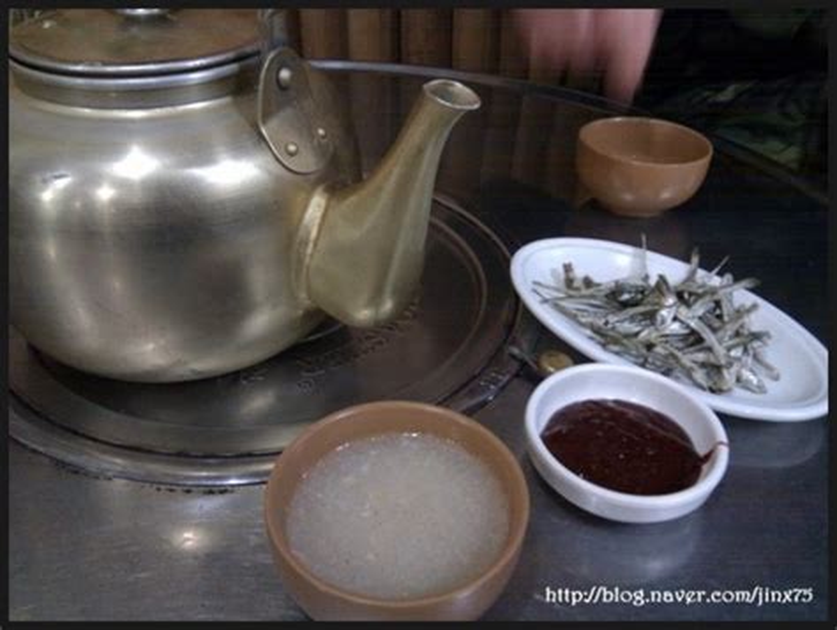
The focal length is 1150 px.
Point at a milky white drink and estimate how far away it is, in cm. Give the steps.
Pixel: (398, 516)
Opposite edges: (288, 521), (507, 512)
Size in pixels = √((507 - 288)² + (521 - 512)²) = 219 px
Physical size ≈ 10.0 cm
Depth = focal length × physical size / size in pixels = 1150 × 10.0 / 219 = 52.5 cm
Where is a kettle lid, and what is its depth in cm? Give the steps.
Pixel: (135, 39)
Opposite edges: (9, 45), (258, 36)
Size in pixels = √((258 - 9)² + (45 - 36)²) = 249 px
Physical size ≈ 12.5 cm
Depth = focal length × physical size / size in pixels = 1150 × 12.5 / 249 = 57.7 cm
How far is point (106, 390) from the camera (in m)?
0.633
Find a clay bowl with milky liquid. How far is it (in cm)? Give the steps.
Pixel: (375, 426)
Opposite edges: (265, 514), (527, 514)
Size in pixels = 527 - 265 = 262 px
Physical size ≈ 11.8 cm
Depth = focal length × physical size / size in pixels = 1150 × 11.8 / 262 = 51.8 cm
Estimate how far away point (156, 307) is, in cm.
56.7
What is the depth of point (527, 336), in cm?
67.1
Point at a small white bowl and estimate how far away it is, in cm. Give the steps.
Pixel: (636, 394)
Opposite edges: (527, 405), (723, 473)
Size in pixels = √((723 - 527)² + (473 - 405)²) = 207 px
Physical size ≈ 10.6 cm
Depth = focal length × physical size / size in pixels = 1150 × 10.6 / 207 = 58.9 cm
